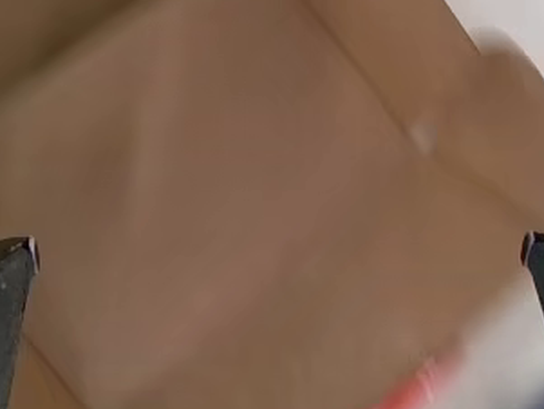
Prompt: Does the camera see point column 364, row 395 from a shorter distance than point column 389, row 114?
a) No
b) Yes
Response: b

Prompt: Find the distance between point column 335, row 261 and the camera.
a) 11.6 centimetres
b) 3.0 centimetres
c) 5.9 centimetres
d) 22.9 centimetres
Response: d

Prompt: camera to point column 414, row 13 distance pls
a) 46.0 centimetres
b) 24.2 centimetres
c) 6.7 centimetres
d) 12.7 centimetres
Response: b

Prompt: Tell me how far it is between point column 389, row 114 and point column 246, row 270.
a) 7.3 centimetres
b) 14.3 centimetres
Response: a

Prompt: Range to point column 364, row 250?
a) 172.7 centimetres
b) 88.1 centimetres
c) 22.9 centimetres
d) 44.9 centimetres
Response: c

